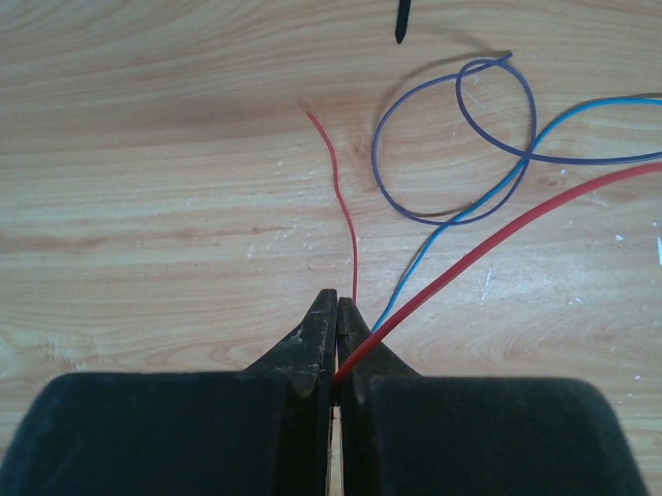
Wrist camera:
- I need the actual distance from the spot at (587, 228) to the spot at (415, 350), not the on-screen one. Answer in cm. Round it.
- about 12 centimetres
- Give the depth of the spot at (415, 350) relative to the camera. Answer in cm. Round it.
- about 25 centimetres
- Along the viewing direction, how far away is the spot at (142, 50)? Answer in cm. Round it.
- about 18 centimetres
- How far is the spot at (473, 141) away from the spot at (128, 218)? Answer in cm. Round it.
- about 18 centimetres
